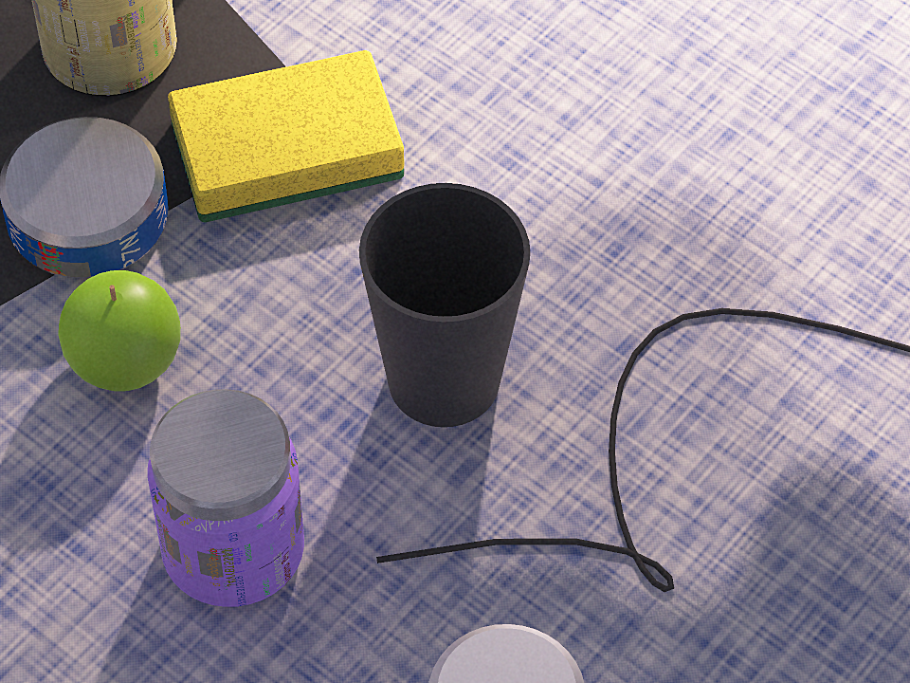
Please report the distance between the lens and the sponge @ [285, 136].
1.34 meters
Estimate the distance between the camera and the jar @ [226, 497].
1.14 meters
What is the depth value of the cup @ [444, 275]?
1.27 meters
